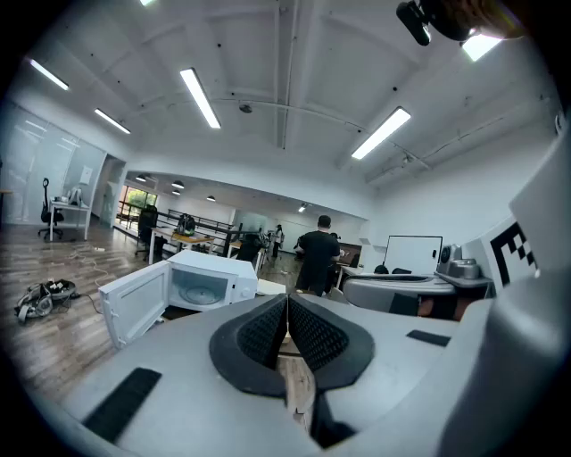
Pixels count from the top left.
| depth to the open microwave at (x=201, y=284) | 0.7 meters |
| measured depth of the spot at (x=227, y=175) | 3.0 meters |
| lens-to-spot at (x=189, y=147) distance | 2.8 meters |
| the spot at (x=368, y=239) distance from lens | 3.2 meters |
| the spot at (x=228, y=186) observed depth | 3.1 meters |
